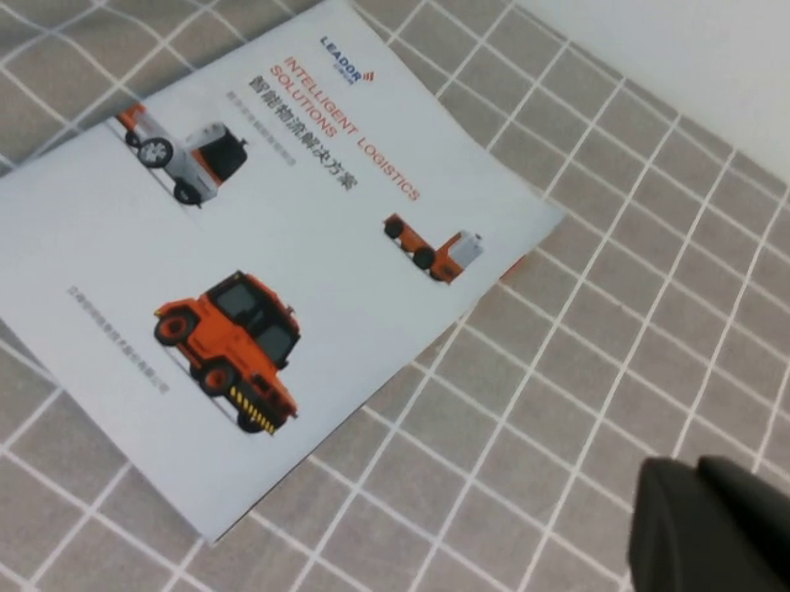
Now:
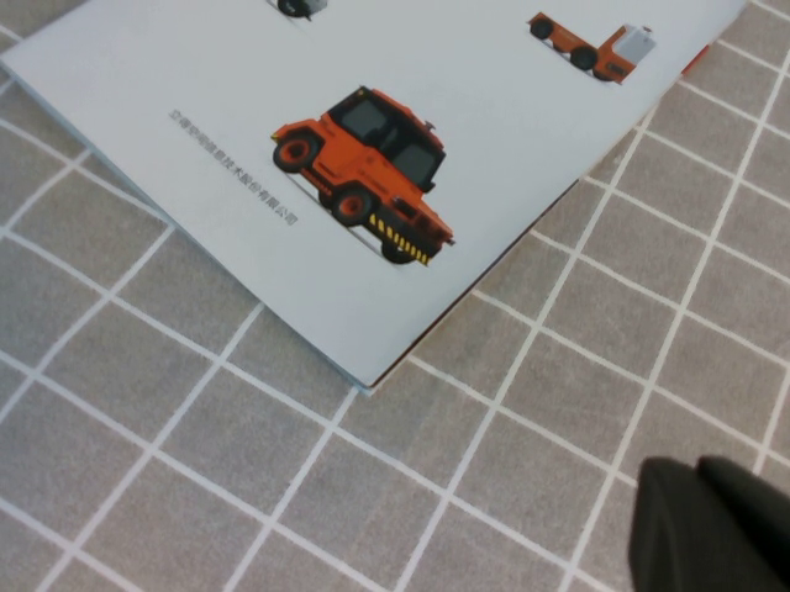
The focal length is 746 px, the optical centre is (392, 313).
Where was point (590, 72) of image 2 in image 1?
[427, 271]
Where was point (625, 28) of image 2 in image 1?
[460, 235]
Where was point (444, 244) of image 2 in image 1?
[289, 417]
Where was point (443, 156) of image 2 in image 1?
[298, 337]
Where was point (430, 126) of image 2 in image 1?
[291, 310]
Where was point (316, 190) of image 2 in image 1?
[188, 363]
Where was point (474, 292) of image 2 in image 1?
[310, 458]
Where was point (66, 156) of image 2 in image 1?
out of view
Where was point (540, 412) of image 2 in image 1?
[348, 563]
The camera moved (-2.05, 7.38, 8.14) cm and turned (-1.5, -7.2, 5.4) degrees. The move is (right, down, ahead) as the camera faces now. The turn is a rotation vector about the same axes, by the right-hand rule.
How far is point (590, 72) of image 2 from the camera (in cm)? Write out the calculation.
In image 1: (427, 271)
Lens distortion: small
Corrected for the turn = (427, 271) rotated by (1.5, 7.2, -5.4) degrees = (517, 243)
Parallax in y = 243 - 72 = 171 px
Pixels from centre = 243 - 313 = -70 px
Depth = (focal length * move down - pixels from centre * move ahead) / parallax = (746 * 7.38 - (-70) * 8.14) / 171 = (5505.48 - (-569.8)) / 171 = 6075.28 / 171 = 35.5 cm
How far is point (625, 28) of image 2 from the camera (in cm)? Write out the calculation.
In image 1: (460, 235)
Lens distortion: small
Corrected for the turn = (460, 235) rotated by (1.5, 7.2, -5.4) degrees = (548, 203)
Parallax in y = 203 - 28 = 175 px
Pixels from centre = 203 - 313 = -110 px
Depth = (focal length * move down - pixels from centre * move ahead) / parallax = (746 * 7.38 - (-110) * 8.14) / 175 = (5505.48 - (-895.4)) / 175 = 6400.88 / 175 = 36.6 cm
